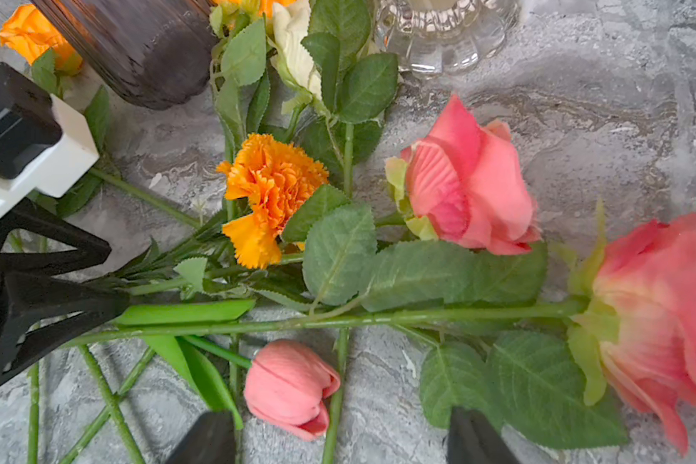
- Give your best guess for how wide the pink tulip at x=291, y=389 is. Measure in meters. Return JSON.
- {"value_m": 0.039}
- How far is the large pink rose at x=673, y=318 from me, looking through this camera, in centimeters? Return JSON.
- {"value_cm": 15.3}
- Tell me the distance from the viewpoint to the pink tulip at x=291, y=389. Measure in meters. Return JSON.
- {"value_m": 0.229}
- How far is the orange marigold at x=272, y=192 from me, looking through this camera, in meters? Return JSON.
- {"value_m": 0.243}
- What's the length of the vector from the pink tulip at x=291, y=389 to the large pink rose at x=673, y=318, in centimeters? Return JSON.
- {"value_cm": 16.2}
